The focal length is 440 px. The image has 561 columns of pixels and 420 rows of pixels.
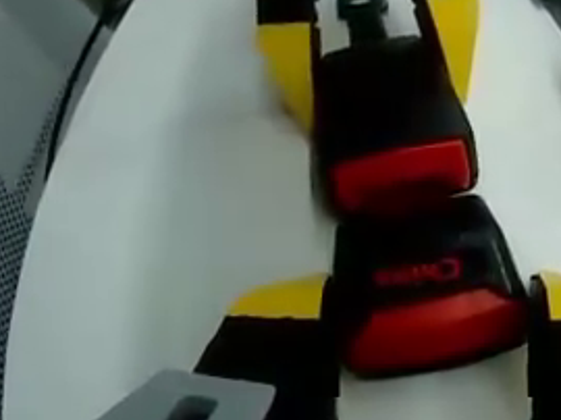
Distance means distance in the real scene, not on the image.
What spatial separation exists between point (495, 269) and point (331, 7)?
0.635ft

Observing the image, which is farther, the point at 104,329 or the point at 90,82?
the point at 90,82

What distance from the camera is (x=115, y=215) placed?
0.643 feet

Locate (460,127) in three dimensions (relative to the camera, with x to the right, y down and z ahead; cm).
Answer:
(5.5, -2.5, 12.5)

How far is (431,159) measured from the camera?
0.414 ft

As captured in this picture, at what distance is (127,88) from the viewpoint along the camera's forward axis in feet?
0.83

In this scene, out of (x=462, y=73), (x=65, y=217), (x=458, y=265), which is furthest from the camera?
(x=65, y=217)

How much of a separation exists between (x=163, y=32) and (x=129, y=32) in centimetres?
3.8

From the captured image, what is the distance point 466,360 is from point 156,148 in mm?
165

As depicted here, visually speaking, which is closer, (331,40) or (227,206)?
(227,206)

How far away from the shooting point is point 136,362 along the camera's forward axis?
0.15m

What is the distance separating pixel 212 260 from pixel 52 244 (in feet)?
0.31

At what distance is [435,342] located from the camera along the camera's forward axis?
0.11 metres

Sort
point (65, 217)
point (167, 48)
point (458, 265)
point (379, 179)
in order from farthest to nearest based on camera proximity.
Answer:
point (167, 48)
point (65, 217)
point (379, 179)
point (458, 265)

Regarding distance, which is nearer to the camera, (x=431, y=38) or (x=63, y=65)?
(x=431, y=38)

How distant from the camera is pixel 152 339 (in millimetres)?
156

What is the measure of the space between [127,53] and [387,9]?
0.18m

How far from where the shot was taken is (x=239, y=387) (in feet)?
0.24

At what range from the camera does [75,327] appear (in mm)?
169

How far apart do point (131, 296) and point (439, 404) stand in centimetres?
11.7

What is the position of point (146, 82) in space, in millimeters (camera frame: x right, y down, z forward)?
(-84, -70, 250)

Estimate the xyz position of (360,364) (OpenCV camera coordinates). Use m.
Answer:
(0.019, 0.043, 0.114)

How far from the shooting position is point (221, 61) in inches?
9.39
